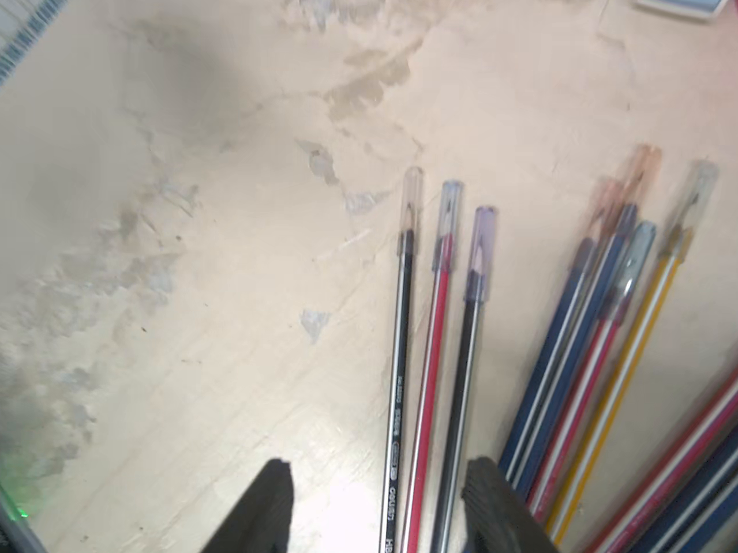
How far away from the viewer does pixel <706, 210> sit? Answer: around 7.1 inches
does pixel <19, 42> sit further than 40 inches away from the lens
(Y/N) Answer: N
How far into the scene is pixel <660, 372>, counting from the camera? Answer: around 6.6 inches
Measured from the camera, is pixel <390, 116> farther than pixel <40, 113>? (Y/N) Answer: N
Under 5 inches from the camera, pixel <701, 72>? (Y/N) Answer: N
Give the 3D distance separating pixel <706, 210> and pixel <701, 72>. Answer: around 2.9 inches
